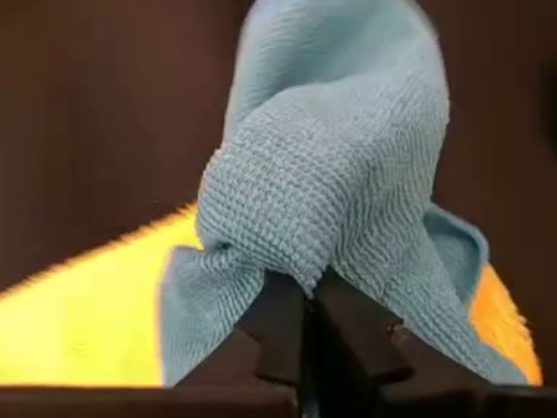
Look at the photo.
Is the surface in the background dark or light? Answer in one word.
Dark
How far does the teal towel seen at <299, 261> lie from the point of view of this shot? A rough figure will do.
96 millimeters
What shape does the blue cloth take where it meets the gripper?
Bunched and pinched
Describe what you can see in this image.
A light blue textured cloth is bunched up at the tips of a dark gripper, with folds hanging down on both sides. Behind it, yellow and orange fabric lies on a dark brown surface. The picture is somewhat blurry.
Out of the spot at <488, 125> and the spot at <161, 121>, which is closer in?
the spot at <488, 125>
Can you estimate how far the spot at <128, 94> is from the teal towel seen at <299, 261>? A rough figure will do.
189 millimeters
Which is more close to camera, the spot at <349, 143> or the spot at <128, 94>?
the spot at <349, 143>
